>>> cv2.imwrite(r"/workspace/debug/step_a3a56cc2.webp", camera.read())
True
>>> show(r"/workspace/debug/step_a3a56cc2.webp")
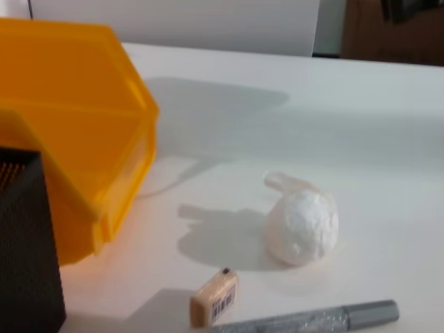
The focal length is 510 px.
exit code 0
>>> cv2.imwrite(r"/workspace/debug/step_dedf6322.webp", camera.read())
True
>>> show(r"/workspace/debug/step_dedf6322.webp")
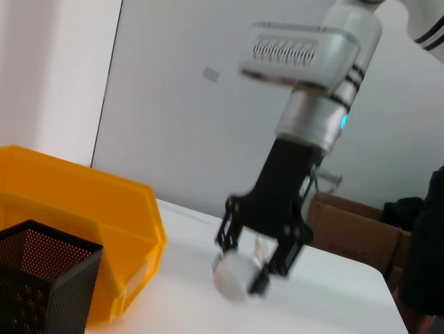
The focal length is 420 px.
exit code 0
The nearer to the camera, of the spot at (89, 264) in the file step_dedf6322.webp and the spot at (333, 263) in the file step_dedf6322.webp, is the spot at (89, 264) in the file step_dedf6322.webp.
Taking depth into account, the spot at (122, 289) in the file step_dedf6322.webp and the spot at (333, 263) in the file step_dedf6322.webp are 462 millimetres apart.
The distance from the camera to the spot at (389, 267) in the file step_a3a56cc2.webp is 342 millimetres.
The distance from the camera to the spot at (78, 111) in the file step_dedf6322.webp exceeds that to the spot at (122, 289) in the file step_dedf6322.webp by 387 millimetres.
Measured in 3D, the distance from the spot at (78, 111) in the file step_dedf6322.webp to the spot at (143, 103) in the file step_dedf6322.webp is 133 millimetres.
